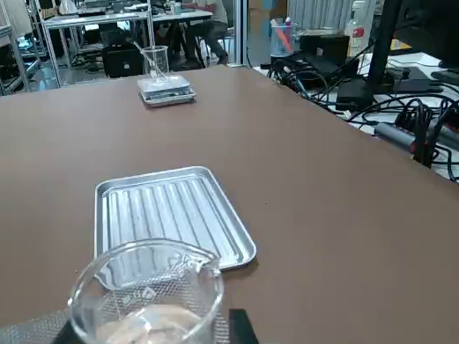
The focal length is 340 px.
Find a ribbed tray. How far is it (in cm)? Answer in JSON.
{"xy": [181, 204], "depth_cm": 52.2}
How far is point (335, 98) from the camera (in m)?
0.91
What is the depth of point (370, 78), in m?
0.99
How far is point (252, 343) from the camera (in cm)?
11.3
